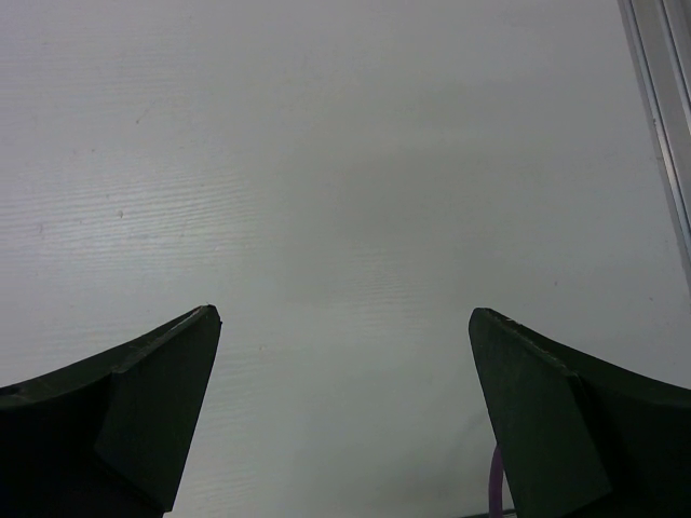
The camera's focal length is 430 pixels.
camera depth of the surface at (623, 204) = 0.313 m
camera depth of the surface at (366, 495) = 0.267 m
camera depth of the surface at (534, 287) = 0.297 m
